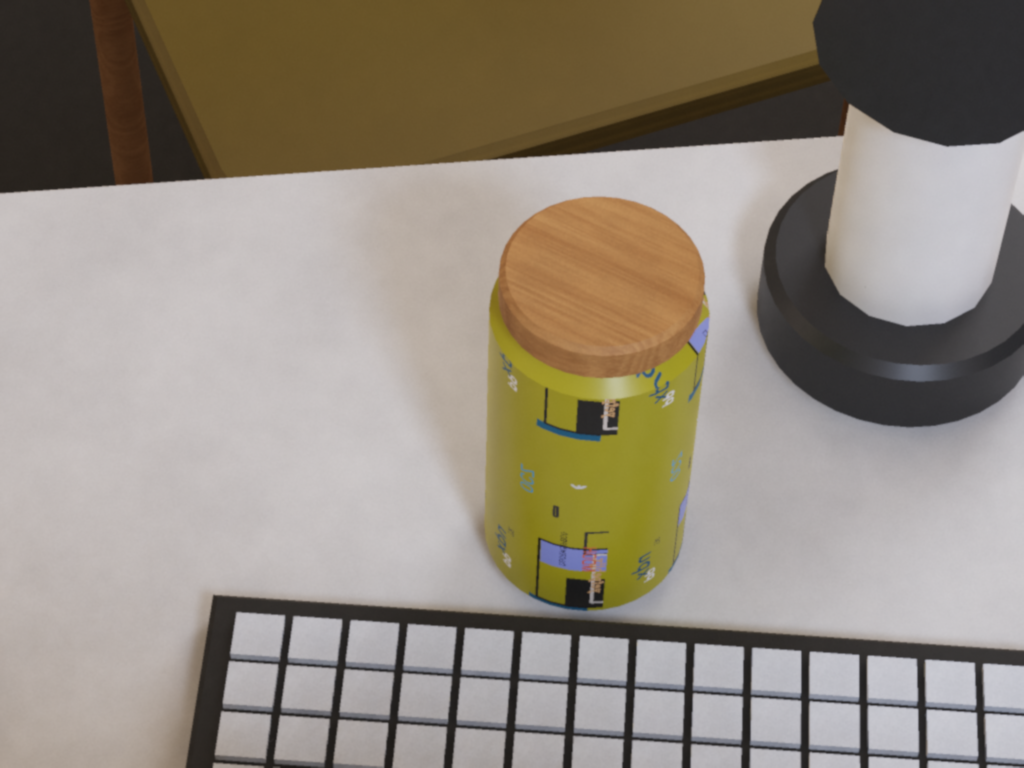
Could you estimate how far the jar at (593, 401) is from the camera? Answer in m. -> about 0.841 metres
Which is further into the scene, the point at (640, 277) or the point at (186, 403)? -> the point at (186, 403)
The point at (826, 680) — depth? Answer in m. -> about 0.907 metres
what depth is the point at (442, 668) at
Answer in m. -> about 0.907 metres
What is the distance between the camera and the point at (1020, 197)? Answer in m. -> about 1.058 metres
